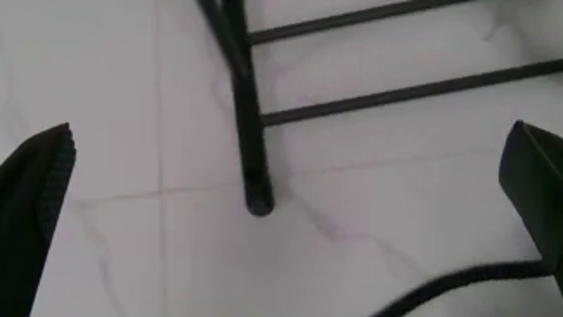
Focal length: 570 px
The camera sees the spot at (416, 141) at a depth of 822 millimeters.
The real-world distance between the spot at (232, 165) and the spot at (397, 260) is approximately 270 millimeters.
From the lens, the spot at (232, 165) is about 842 millimeters away.
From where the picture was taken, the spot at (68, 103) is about 911 millimeters away.
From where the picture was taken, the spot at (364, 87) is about 858 millimeters away.
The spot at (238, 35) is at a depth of 877 millimeters.
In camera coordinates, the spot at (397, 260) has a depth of 770 millimeters.
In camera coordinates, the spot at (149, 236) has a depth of 821 millimeters.
